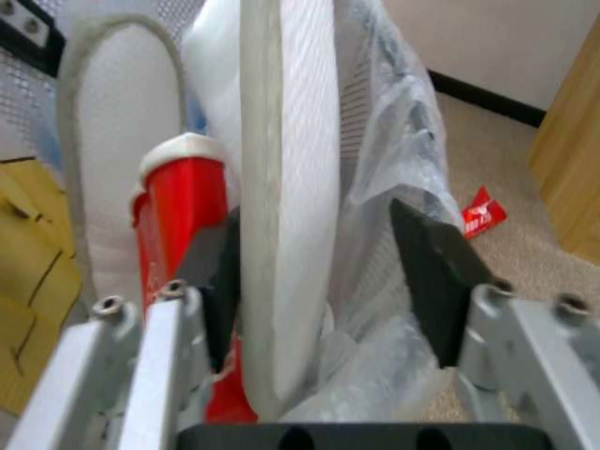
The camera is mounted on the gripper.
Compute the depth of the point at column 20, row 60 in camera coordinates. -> Around 15.3 centimeters.
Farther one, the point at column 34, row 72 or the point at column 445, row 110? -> The point at column 445, row 110 is the farther one.
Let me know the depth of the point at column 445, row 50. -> Somewhere near 111.9 centimeters.
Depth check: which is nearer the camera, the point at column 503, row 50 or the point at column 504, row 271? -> The point at column 504, row 271 is closer.
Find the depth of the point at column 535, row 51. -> 101.9 centimeters or so.
